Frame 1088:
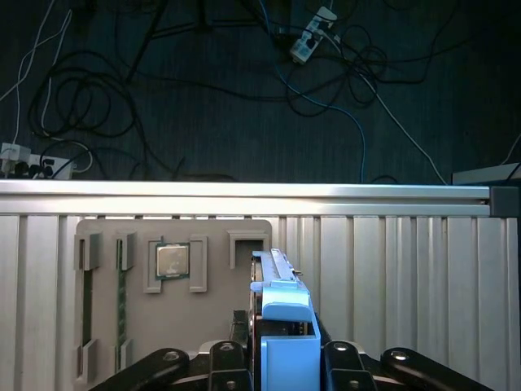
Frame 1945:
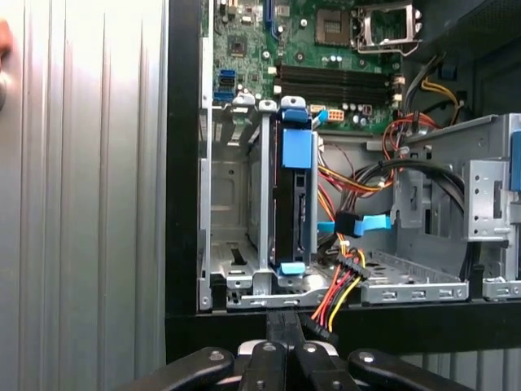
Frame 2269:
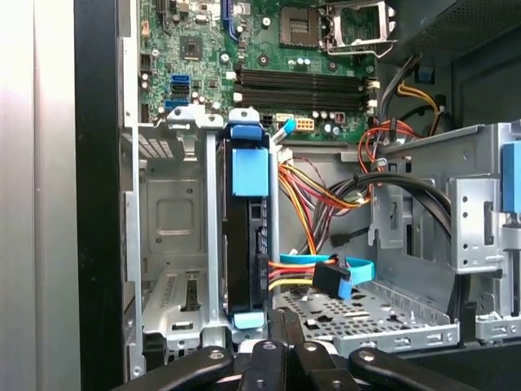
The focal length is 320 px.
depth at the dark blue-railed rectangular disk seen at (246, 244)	0.184 m
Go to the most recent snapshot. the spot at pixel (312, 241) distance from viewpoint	0.271 m
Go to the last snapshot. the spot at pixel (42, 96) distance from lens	0.302 m
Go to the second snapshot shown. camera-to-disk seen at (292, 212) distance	0.226 m
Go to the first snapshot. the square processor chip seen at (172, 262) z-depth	0.338 m
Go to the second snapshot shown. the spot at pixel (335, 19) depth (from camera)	0.368 m
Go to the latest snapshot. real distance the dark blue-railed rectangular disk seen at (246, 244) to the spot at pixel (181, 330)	0.059 m
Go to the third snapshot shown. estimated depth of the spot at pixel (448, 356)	0.187 m
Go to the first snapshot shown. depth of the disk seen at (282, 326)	0.117 m
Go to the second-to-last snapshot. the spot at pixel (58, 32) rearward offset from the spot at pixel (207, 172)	0.137 m
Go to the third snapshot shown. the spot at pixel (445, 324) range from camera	0.210 m
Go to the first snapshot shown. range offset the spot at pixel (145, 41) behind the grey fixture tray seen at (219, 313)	0.740 m
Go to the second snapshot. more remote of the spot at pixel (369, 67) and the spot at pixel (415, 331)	the spot at pixel (369, 67)
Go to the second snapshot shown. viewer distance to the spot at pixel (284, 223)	0.225 m
